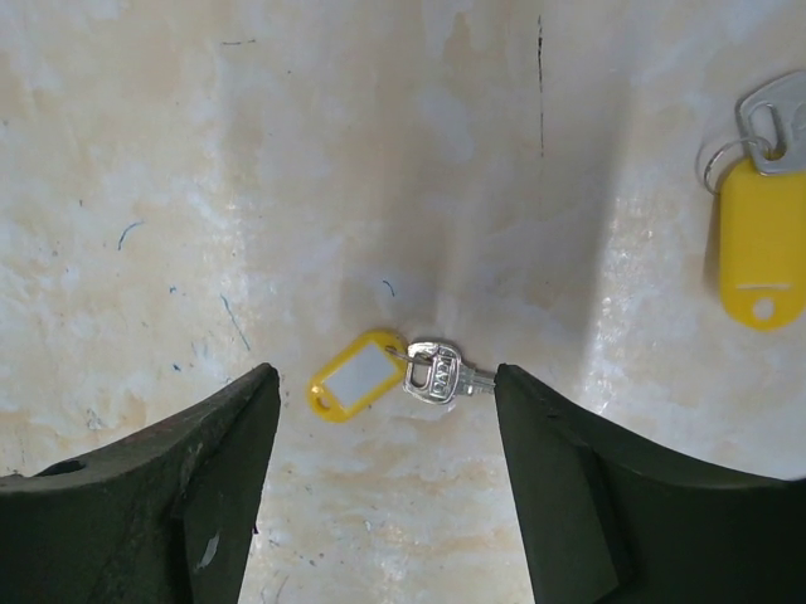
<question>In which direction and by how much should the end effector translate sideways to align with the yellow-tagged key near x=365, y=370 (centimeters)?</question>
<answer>1.0 cm to the left.</answer>
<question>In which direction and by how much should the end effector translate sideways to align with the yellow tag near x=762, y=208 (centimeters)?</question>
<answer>10.3 cm to the right.</answer>
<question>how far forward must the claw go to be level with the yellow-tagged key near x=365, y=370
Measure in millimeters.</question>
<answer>21 mm.</answer>
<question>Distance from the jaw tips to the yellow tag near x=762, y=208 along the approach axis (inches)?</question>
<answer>1.0 in.</answer>
